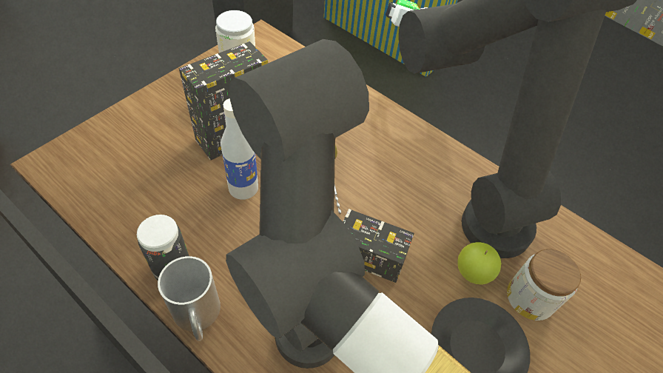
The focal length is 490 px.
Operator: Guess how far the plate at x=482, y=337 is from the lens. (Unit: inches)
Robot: about 33.0 inches
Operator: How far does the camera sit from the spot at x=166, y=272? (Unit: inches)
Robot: about 30.3 inches
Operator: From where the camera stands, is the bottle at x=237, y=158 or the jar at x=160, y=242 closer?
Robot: the jar
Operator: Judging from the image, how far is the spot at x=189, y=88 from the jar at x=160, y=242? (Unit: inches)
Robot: about 12.0 inches
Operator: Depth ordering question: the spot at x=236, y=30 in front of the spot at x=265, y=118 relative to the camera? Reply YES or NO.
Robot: NO
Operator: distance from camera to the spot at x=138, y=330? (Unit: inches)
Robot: about 61.1 inches
